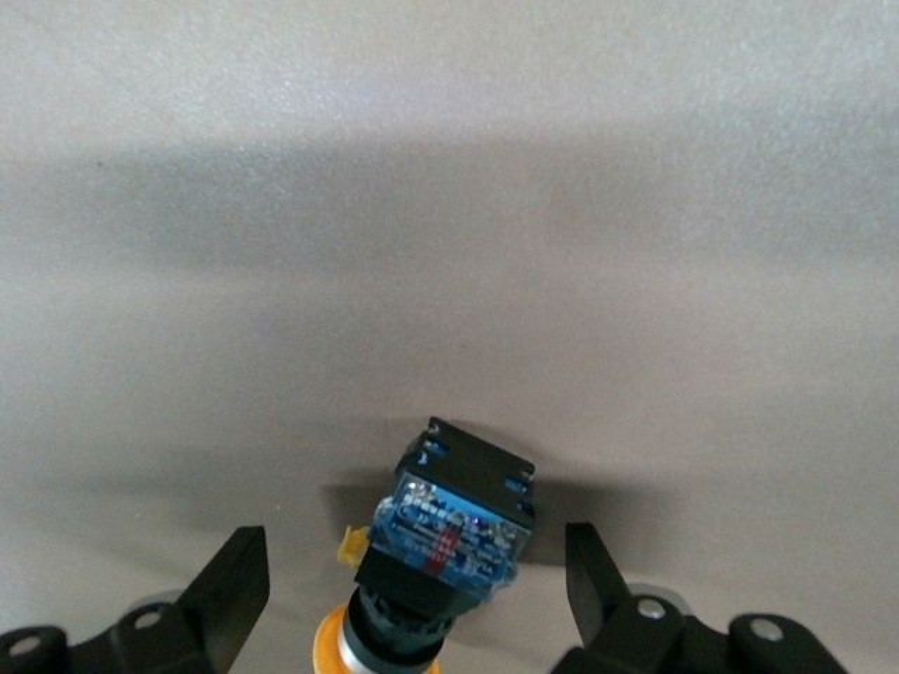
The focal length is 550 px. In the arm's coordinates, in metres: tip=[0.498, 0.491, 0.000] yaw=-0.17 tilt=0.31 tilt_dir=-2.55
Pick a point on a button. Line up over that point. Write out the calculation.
Button: pixel (443, 539)
Spot straight below the gripper: (416, 536)
Gap right in the picture ≈ 0.015 m
Gap up in the picture ≈ 0.023 m
Picture right, in the arm's axes = (cos(yaw), sin(yaw)) = (cos(-0.17), sin(-0.17)) = (0.986, -0.169)
Picture up, in the arm's axes = (-sin(yaw), cos(yaw)) = (0.169, 0.986)
Move = gap right · picture right + gap up · picture up = 0.015 · (0.986, -0.169) + 0.023 · (0.169, 0.986) = (0.019, 0.020) m
Goal = tip + move = (0.498, 0.491) + (0.019, 0.020) = (0.517, 0.511) m
Length of the move = √(0.019² + 0.020²) = 0.028 m
Lined up before the move (within 0.02 m)? 0.028 ≥ 0.02, so no
